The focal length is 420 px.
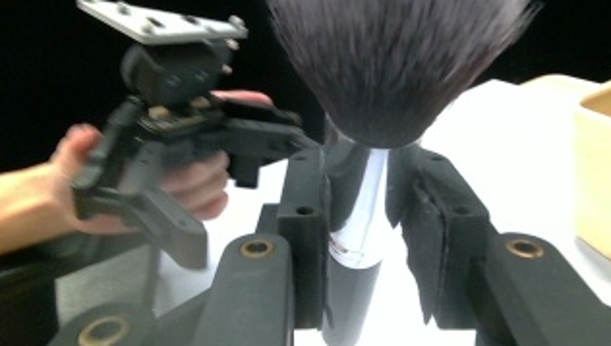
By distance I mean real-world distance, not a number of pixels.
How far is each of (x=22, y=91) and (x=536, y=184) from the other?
116.3cm

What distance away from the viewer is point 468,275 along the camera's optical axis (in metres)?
0.077

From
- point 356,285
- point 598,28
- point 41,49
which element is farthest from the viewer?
point 598,28

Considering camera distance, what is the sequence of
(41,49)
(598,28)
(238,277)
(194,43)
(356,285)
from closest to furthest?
(238,277)
(356,285)
(194,43)
(41,49)
(598,28)

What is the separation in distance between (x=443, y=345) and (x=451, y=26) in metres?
0.247

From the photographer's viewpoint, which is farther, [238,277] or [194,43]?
[194,43]

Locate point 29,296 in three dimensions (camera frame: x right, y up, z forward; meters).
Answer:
(-0.233, -0.105, 0.372)

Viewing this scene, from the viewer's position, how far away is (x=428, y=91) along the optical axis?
0.072 m

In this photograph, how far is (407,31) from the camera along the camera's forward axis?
6.5cm

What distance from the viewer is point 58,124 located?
1.118 meters

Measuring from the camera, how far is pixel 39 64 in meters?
1.045

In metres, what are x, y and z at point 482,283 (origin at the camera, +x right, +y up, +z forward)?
(0.031, -0.019, 0.072)

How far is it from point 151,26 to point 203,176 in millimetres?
97

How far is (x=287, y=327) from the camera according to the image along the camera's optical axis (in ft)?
0.184

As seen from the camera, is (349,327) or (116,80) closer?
(349,327)

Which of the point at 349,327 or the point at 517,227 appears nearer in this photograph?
the point at 349,327

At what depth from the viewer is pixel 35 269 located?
361mm

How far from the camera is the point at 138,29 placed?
21.8 cm

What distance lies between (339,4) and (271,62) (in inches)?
43.95

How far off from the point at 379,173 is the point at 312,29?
0.033 m

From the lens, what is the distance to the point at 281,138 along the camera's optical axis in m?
0.266

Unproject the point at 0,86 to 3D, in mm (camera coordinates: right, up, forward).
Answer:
(-738, 213, 1047)

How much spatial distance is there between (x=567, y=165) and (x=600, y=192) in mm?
142
